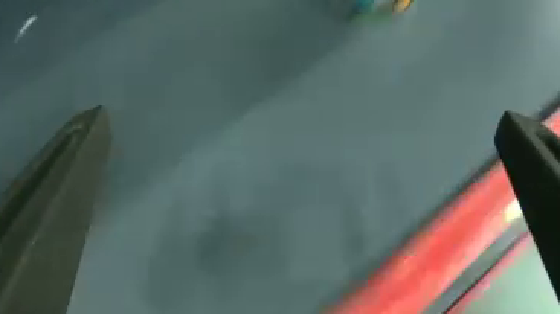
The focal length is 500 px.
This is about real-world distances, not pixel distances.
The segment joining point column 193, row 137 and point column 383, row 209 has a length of 142 mm.
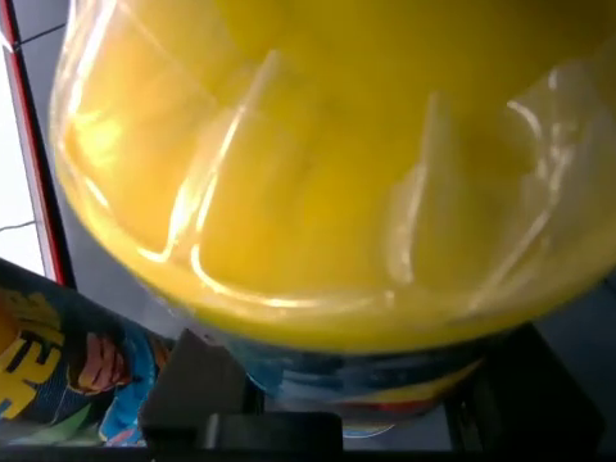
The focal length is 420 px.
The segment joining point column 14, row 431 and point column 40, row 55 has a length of 423 mm.
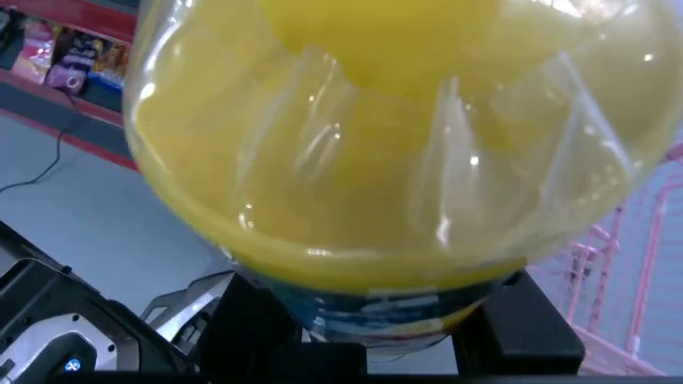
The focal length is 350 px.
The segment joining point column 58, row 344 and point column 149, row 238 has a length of 1009 mm.
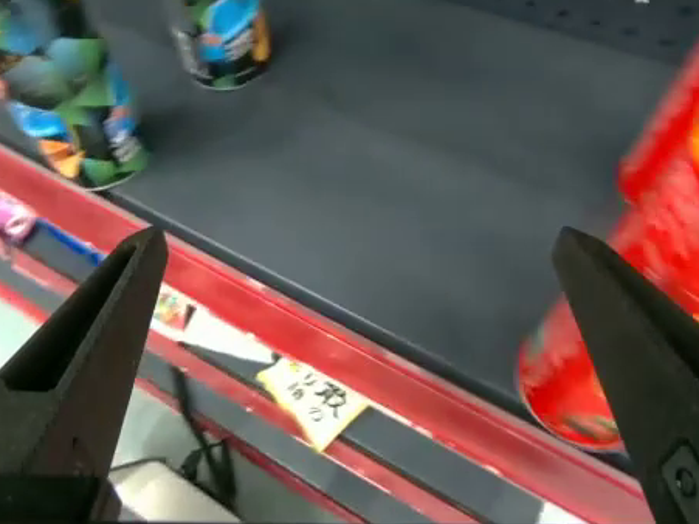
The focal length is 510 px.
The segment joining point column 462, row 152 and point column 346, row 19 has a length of 166 mm.
